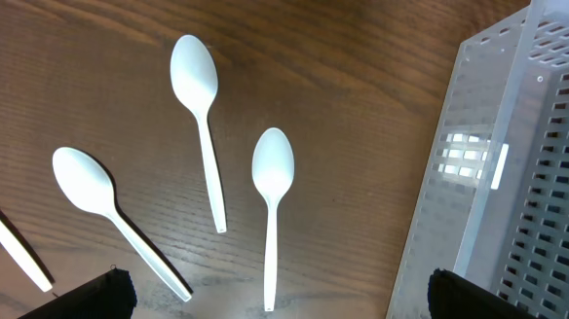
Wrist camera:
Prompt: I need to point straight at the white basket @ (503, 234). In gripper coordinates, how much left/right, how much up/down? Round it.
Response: right 23 cm, then down 12 cm

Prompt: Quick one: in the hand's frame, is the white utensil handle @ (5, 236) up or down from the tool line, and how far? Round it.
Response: down 9 cm

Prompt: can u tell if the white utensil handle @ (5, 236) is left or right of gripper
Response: left

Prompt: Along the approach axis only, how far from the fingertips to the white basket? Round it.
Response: 19 cm

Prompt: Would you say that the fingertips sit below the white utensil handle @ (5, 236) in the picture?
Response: yes

